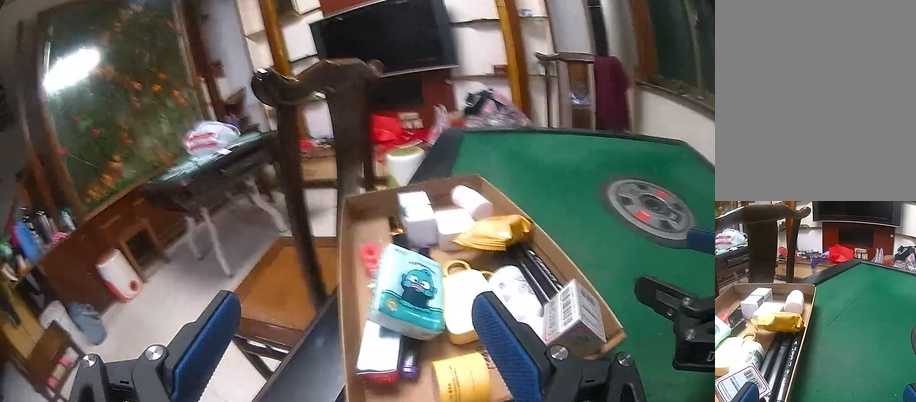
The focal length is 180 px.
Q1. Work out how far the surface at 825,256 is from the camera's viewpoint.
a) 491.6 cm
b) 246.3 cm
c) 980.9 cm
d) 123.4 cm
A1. b

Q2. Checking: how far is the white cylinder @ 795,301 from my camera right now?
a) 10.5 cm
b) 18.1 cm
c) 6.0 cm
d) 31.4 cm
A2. d

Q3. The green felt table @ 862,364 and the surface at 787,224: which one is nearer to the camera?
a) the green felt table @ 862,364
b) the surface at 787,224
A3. a

